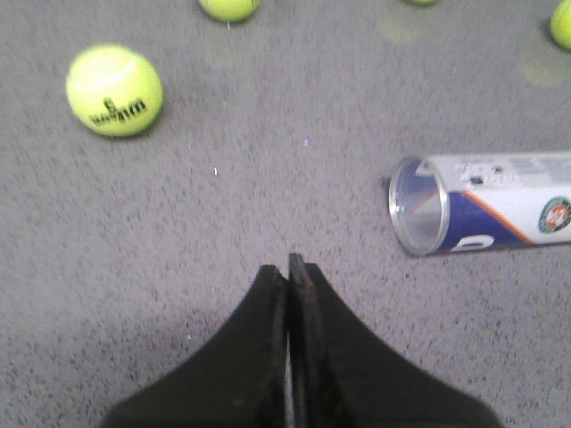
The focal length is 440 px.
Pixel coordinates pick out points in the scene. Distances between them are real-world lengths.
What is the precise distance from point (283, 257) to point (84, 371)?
146 mm

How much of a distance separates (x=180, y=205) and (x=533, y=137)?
353mm

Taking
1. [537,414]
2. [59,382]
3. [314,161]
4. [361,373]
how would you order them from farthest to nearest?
[314,161] > [537,414] > [59,382] > [361,373]

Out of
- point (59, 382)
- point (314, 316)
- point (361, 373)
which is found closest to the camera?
point (361, 373)

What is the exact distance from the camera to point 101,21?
1.390ft

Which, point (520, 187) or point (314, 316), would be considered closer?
point (314, 316)

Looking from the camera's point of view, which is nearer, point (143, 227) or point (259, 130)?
point (143, 227)

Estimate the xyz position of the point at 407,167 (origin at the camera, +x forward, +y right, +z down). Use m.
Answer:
(0.356, 0.098, -0.022)

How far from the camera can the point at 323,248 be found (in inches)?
13.20

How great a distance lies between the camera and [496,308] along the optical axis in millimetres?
334

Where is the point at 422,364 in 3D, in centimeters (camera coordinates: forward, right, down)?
(30.1, 9.3, 11.6)

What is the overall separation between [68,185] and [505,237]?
319mm

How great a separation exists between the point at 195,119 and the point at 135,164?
0.07 metres

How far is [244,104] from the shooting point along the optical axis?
1.312 ft

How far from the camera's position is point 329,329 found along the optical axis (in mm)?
84

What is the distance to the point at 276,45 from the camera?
0.45 meters

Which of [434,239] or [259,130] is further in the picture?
[259,130]

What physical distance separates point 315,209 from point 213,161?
92 millimetres

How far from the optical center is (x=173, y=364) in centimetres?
27.2

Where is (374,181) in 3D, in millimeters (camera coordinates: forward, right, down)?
(379, 76, -11)

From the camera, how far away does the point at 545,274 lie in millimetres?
358

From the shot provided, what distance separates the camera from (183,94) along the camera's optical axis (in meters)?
0.39

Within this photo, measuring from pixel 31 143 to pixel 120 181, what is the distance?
0.08 metres
